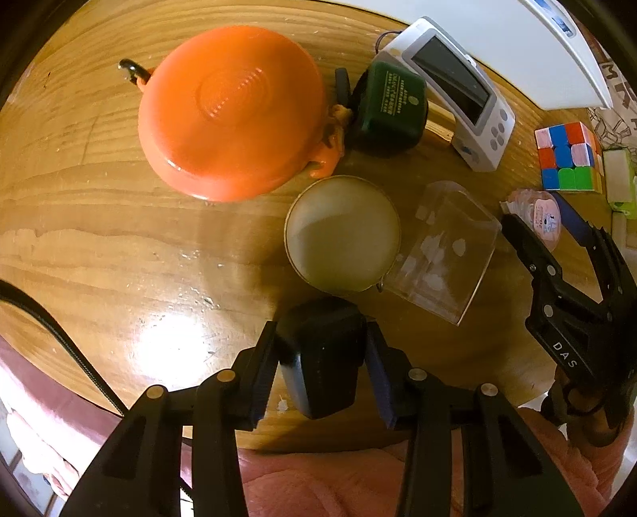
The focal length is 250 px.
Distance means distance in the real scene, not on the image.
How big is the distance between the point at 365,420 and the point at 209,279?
0.449 feet

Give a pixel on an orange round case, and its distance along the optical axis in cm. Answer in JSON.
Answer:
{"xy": [231, 110], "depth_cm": 6.5}

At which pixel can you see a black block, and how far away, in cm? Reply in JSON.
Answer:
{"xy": [321, 358], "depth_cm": 9.4}

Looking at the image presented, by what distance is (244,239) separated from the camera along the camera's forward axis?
0.113m

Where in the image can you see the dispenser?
(539,214)

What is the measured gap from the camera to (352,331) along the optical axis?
100mm

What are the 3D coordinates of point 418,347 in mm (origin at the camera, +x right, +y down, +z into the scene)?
(62, 55, 137)

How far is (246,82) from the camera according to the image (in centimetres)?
6.3

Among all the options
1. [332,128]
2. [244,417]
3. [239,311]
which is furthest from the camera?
[239,311]

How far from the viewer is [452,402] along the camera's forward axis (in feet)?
0.200

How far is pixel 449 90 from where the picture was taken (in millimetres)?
88

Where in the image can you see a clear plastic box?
(443, 254)

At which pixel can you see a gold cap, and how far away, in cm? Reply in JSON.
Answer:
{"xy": [440, 122], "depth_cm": 8.4}

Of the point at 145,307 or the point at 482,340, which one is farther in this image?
the point at 482,340

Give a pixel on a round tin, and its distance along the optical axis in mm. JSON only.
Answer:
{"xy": [343, 234], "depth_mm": 102}

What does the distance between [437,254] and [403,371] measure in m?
0.077

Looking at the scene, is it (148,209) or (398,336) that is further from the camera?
(398,336)

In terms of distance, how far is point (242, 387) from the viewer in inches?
2.77

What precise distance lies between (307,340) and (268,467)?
0.124 metres

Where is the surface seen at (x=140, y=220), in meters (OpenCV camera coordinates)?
(-0.093, -0.021, 0.103)

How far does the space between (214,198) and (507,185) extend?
7.01 inches

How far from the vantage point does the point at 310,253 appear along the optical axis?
0.101 metres

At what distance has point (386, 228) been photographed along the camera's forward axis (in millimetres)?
104
